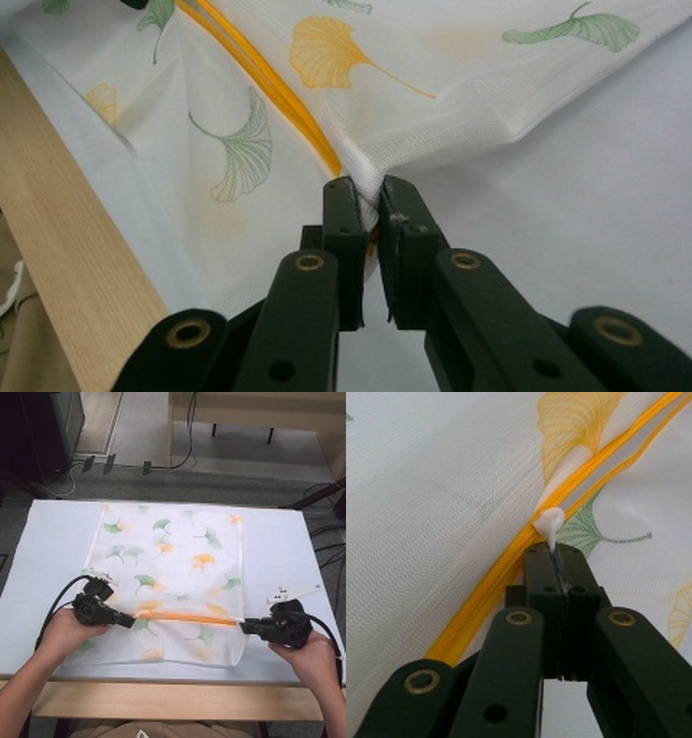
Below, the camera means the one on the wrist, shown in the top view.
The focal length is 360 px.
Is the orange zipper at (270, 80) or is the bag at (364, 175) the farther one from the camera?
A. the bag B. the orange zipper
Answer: B
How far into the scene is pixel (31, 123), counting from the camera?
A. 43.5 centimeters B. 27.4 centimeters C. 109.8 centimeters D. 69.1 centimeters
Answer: B
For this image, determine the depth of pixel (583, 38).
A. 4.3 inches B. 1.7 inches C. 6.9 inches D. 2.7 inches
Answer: C
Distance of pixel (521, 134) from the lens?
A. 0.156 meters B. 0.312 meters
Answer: A
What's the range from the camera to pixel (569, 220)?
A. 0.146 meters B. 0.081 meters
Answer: A
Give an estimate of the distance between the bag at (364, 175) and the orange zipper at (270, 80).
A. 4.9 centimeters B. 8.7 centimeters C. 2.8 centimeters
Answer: B
